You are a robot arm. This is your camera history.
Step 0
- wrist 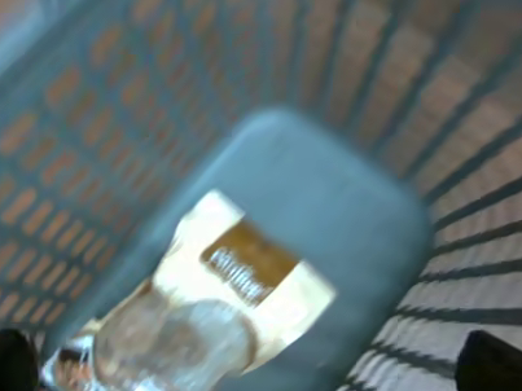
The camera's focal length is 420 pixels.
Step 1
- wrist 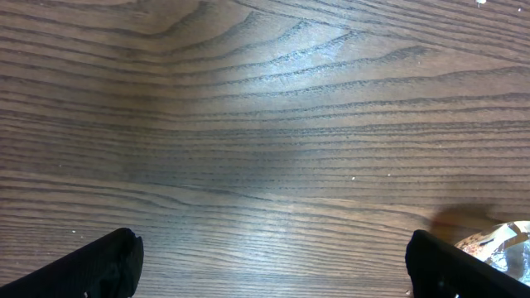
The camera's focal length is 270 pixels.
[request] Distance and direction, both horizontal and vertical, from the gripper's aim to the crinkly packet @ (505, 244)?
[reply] Right: 7.3 inches, then down: 3.3 inches
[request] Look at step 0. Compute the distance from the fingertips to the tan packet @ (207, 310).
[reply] 11.6 inches
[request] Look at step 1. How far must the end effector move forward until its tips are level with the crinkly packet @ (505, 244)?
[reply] 3.2 inches
